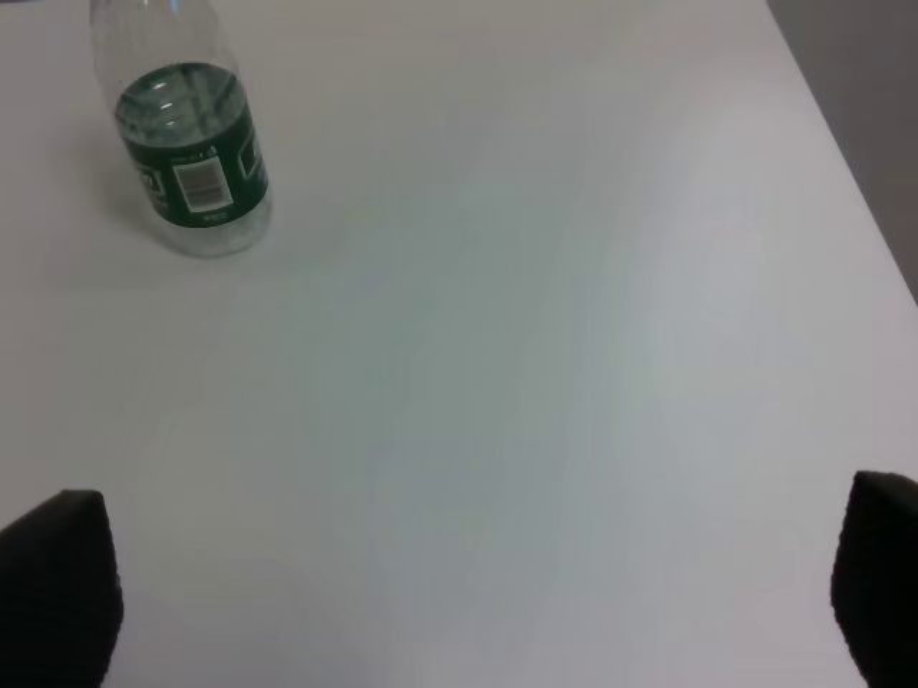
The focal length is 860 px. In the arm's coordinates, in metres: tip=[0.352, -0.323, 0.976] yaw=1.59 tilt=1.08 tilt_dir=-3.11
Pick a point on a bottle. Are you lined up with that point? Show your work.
Bottle: at (167, 72)
Where the gripper would land if lowered straight down: below the picture
Error right in the picture ≈ -0.130 m
Error up in the picture ≈ 0.278 m
Picture right, in the arm's axes = (cos(yaw), sin(yaw)) = (cos(1.59), sin(1.59)) = (-0.019, 1.000)
Picture up, in the arm's axes = (-sin(yaw), cos(yaw)) = (-1.000, -0.019)
Move = error right · picture right + error up · picture up = -0.130 · (-0.019, 1.000) + 0.278 · (-1.000, -0.019) = (-0.276, -0.135) m
Goal = tip + move = (0.352, -0.323) + (-0.276, -0.135) = (0.076, -0.458) m
Distance to move = √((-0.276)² + (-0.135)²) = 0.307 m
Lined up (within 0.02 m)? 0.307 ≥ 0.02, so no
